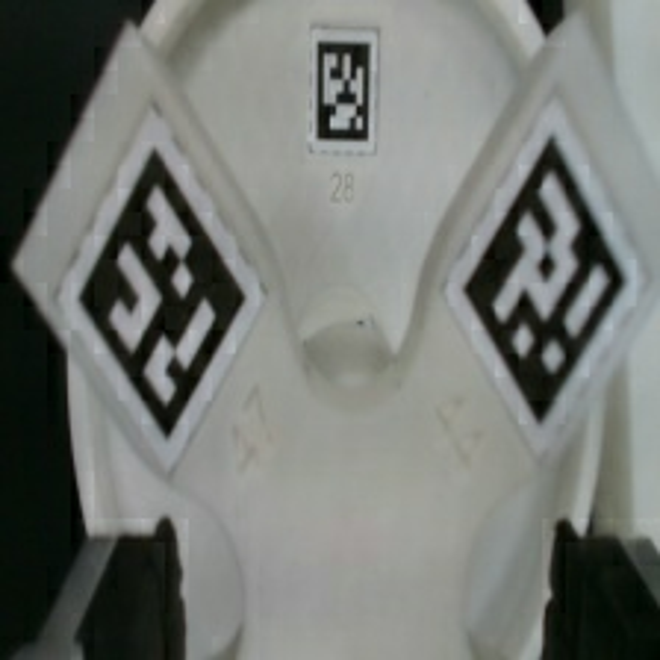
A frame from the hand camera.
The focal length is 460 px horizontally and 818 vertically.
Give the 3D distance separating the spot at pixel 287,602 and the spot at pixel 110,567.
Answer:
2.9 cm
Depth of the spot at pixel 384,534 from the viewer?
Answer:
8.1 cm
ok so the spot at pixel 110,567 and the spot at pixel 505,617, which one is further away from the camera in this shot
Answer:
the spot at pixel 505,617
